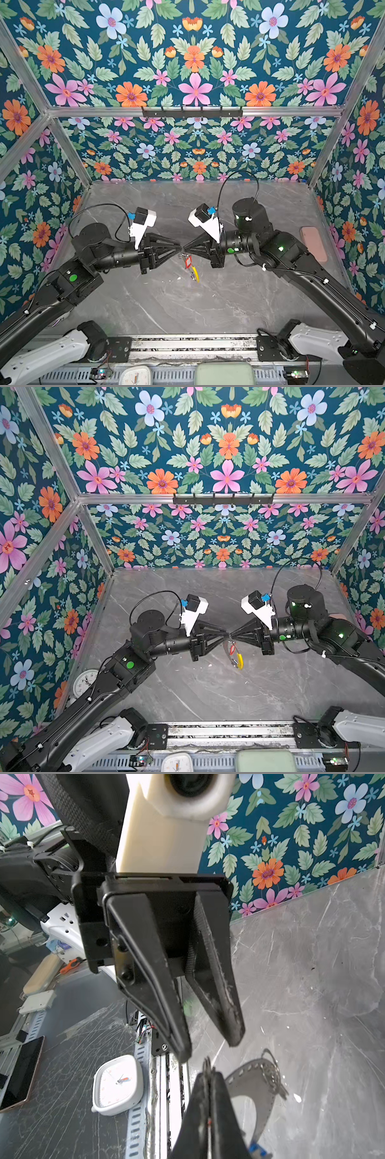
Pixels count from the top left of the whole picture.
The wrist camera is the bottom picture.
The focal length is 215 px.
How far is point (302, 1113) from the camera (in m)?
0.349
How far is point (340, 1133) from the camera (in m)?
0.321
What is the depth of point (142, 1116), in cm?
41.5
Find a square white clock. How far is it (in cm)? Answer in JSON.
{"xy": [118, 1087], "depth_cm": 43.0}
